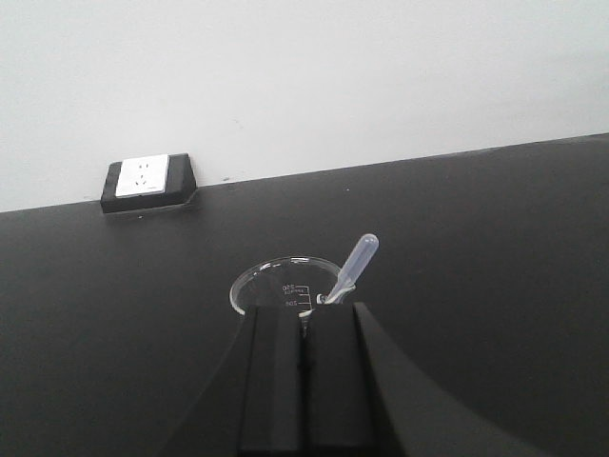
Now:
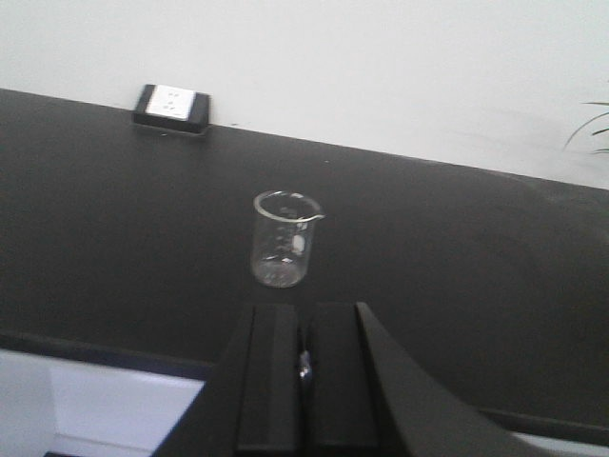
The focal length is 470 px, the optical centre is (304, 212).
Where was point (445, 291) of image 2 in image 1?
[601, 342]
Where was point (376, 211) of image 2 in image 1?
[434, 237]
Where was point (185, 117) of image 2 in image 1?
[161, 188]
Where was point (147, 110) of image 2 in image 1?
[117, 194]
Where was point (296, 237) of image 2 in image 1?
hidden
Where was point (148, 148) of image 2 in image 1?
[119, 239]
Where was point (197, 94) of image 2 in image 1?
[171, 157]
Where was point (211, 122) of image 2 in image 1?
[197, 184]
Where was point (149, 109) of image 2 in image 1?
[119, 192]
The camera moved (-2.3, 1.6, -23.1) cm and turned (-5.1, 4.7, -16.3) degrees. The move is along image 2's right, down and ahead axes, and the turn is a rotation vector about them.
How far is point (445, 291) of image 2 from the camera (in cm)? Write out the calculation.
Same point in image 1: (601, 342)
Lens distortion: small
Corrected for the turn = (601, 342) rotated by (5.1, -4.7, 16.3) degrees = (505, 361)
Parallax in y = 361 - 291 = 70 px
Pixels from centre = 361 - 212 = 149 px
Depth = (focal length * move down - pixels from centre * move ahead) / parallax = (470 * 1.6 - 149 * (-23.1)) / 70 = (752 - (-3441.9)) / 70 = 4193.9 / 70 = 59.9 cm
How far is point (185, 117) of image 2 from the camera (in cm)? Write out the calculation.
Same point in image 1: (161, 188)
Lens distortion: small
Corrected for the turn = (161, 188) rotated by (5.1, -4.7, 16.3) degrees = (135, 98)
Parallax in x = 135 - 185 = -50 px
Pixels from centre = 135 - 304 = -169 px
Depth = (focal length * move right - pixels from centre * move ahead) / parallax = (470 * (-2.3) - (-169) * (-23.1)) / (-50) = (-1081 - 3903.9) / (-50) = -4984.9 / (-50) = 99.7 cm
